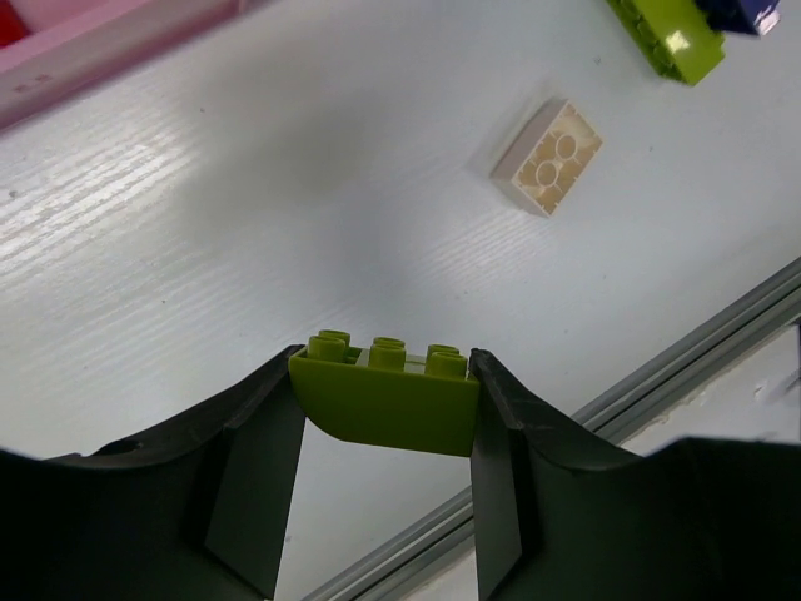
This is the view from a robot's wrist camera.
distance from camera to the lime green lego at (379, 395) ... 12 centimeters
the small cream two-stud plastic brick at (557, 144) z distance from camera ... 24 centimeters
the small cream two-stud plastic brick at (557, 144) width estimate ... 5 centimeters
